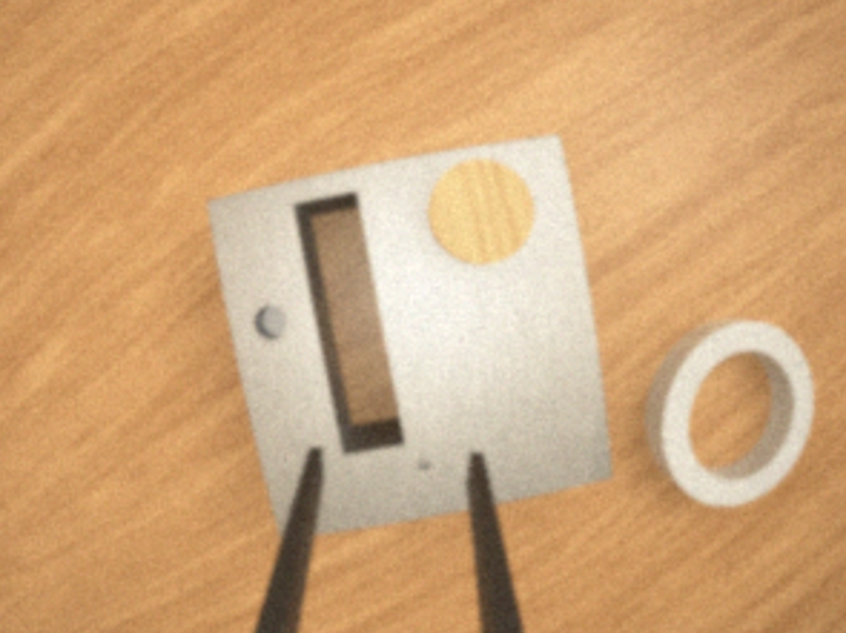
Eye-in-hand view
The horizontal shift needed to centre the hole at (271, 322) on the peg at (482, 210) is 10.2 cm.
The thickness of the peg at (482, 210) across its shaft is 4.5 cm.
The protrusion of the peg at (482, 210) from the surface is 0.9 cm.
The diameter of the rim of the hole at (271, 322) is 1.5 cm.
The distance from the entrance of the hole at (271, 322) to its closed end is 1.6 cm.
